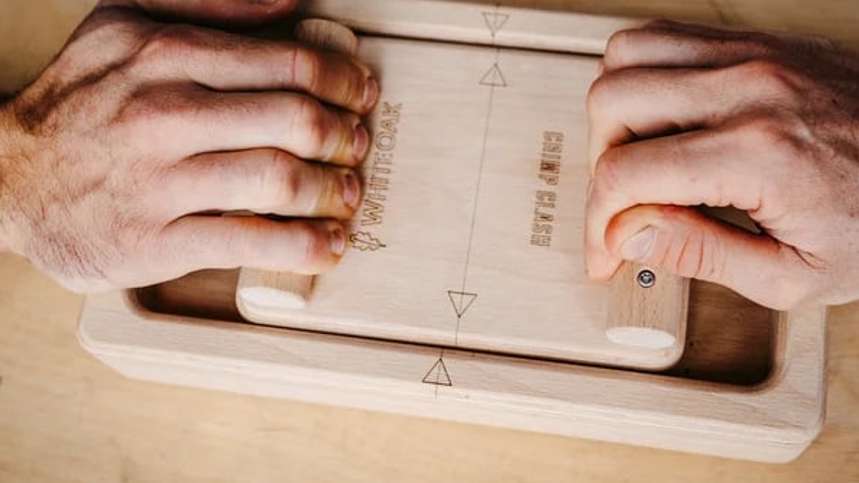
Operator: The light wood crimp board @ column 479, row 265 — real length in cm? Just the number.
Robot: 30.3
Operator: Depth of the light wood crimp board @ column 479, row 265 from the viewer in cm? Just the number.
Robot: 45.8
